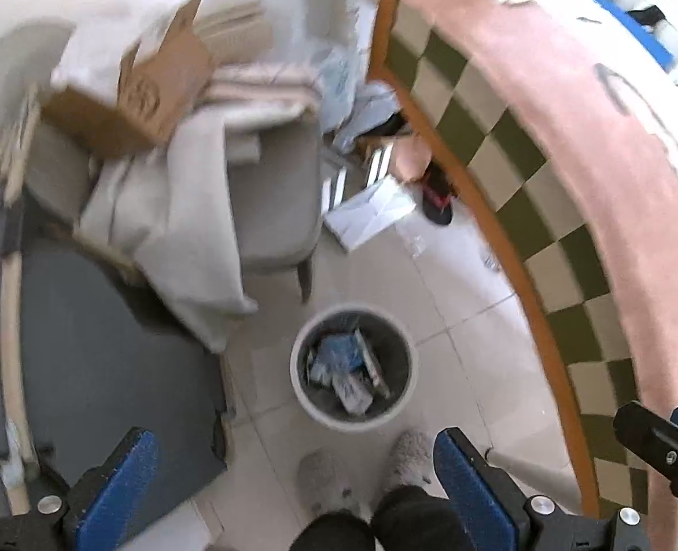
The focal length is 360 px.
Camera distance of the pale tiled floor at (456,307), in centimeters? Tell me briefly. From the viewpoint of this photo, the pale tiled floor at (456,307) is 99.5 centimeters away.
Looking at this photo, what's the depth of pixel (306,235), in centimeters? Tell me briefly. Pixel (306,235) sits 55.7 centimeters from the camera.
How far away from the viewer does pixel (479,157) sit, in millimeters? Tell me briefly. From where the picture was taken, pixel (479,157) is about 428 millimeters away.
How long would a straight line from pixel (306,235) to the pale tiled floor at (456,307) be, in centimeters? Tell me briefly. The distance from pixel (306,235) to the pale tiled floor at (456,307) is 60.7 centimeters.
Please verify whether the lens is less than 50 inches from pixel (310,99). Yes
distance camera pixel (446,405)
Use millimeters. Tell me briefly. The distance between the lens and pixel (446,405) is 908 millimeters.
